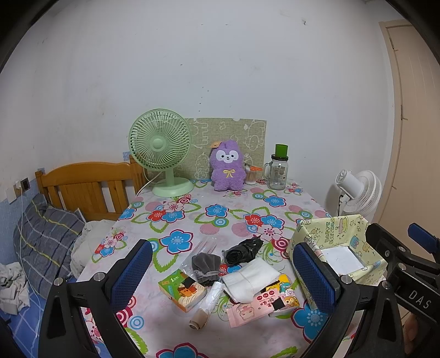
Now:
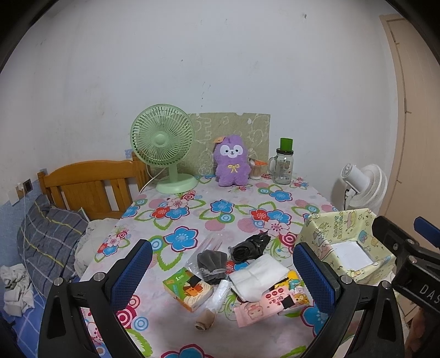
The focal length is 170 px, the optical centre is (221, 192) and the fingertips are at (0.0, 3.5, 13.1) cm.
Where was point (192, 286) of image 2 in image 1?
[186, 287]
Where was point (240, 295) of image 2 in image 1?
[232, 296]
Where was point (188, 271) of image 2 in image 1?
[182, 273]
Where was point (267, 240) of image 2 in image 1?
[260, 244]
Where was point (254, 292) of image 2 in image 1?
[246, 294]
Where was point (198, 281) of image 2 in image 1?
[192, 283]
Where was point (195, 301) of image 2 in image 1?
[189, 301]
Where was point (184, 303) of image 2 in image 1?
[178, 303]
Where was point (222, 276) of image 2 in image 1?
[215, 278]
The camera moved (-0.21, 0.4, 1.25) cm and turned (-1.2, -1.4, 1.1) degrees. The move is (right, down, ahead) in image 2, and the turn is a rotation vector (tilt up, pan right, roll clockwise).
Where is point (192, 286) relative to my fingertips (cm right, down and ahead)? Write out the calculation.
In image 1: (186, 287)
Lens distortion: too large to triangulate
Estimated depth: about 24.4 cm
Right of the camera: about -4.8 cm
Down from the camera: about 15.4 cm
Offset = (right, down, depth) - fingertips = (-4.8, 15.4, 24.4) - (0.0, 3.5, 13.1) = (-4.8, 11.9, 11.3) cm
Between the fingers? no
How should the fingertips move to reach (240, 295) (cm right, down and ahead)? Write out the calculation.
In image 1: (232, 296)
Lens distortion: too large to triangulate
Estimated depth: about 22.1 cm
Right of the camera: about 2.8 cm
Down from the camera: about 15.5 cm
Offset = (right, down, depth) - fingertips = (2.8, 15.5, 22.1) - (0.0, 3.5, 13.1) = (2.8, 12.0, 9.0) cm
Between the fingers? no
